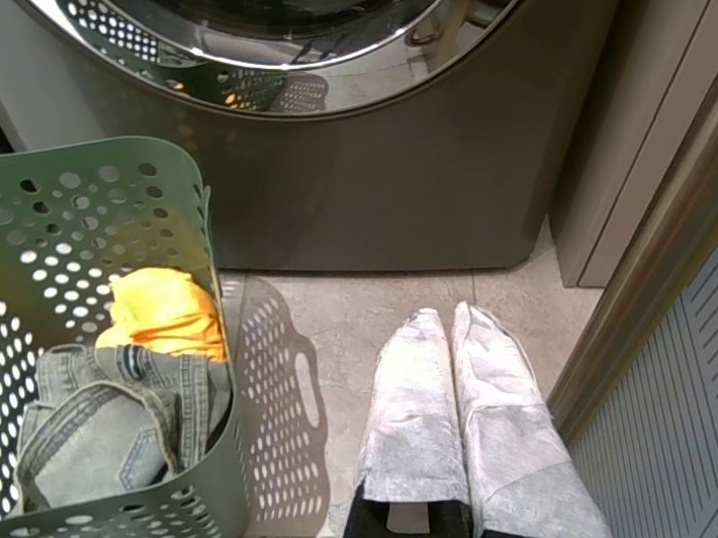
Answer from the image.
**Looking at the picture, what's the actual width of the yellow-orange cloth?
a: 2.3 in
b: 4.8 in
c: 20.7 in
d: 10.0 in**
b

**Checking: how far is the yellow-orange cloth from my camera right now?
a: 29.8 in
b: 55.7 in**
a

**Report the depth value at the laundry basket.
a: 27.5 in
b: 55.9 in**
a

